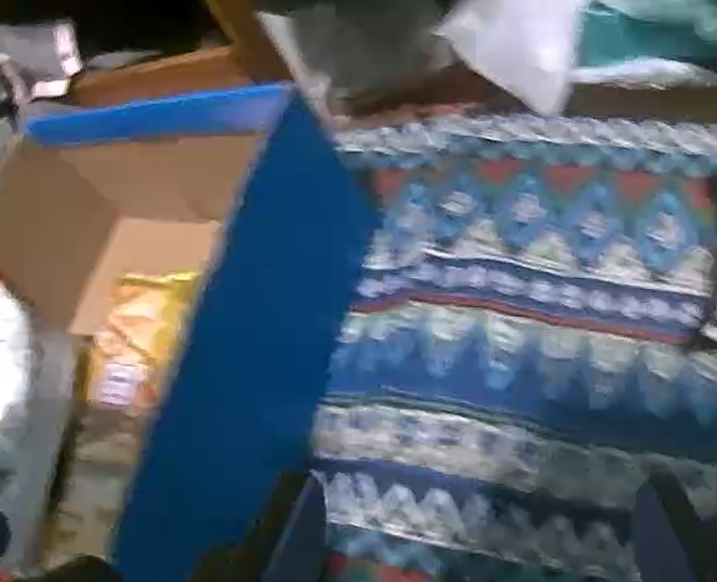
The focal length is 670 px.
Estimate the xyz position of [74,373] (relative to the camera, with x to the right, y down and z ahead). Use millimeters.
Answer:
(-143, 39, 311)

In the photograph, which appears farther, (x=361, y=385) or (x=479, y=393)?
(x=361, y=385)

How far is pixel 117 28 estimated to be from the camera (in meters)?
1.01

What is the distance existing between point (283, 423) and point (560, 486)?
4.92 inches

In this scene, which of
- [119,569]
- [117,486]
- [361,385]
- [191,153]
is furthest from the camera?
[191,153]

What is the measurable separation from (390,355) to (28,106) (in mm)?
930

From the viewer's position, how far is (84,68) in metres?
0.97

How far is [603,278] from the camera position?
11.69 inches

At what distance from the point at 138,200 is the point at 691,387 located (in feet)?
1.17

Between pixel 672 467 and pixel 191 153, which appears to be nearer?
pixel 672 467

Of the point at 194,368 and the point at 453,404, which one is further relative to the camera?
the point at 453,404

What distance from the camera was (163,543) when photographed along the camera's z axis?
0.23 metres

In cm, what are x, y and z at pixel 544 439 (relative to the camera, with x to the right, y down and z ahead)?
(7.8, 6.3, 27.0)

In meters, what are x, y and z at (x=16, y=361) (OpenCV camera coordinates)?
(-0.158, 0.030, 0.276)

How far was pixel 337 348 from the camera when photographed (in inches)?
13.38

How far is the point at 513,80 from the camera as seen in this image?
464 mm

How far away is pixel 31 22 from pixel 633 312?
3.454 feet

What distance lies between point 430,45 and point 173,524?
0.72 metres

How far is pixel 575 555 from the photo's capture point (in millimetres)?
245

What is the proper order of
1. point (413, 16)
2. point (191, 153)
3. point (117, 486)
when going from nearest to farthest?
point (117, 486) → point (191, 153) → point (413, 16)

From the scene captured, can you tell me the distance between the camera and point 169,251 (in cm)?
43.5

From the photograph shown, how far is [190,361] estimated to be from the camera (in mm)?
237

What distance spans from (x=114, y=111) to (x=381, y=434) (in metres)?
0.22
